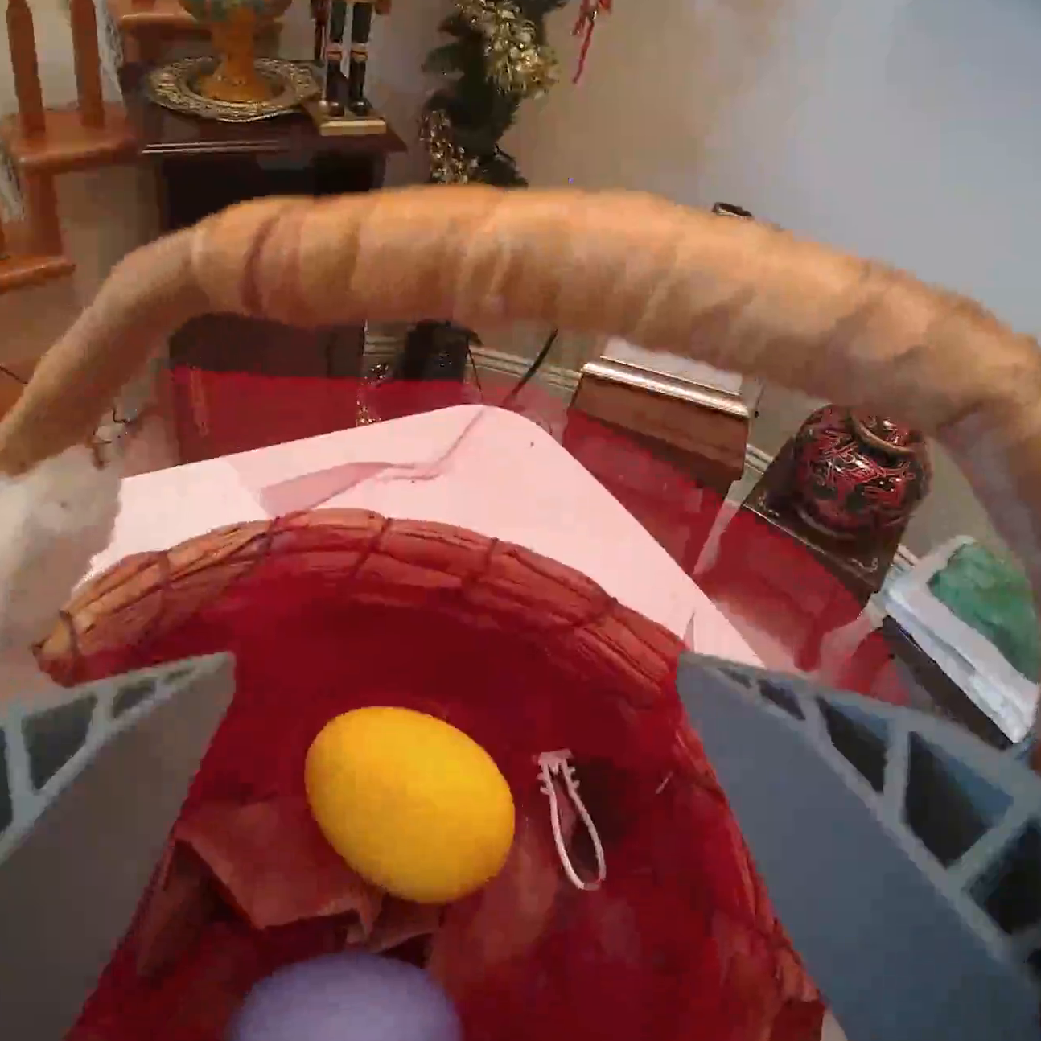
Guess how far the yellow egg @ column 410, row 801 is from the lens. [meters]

0.173 m

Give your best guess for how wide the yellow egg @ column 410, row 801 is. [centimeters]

5.4 cm

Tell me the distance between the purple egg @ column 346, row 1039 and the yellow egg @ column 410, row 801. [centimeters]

5.1 cm

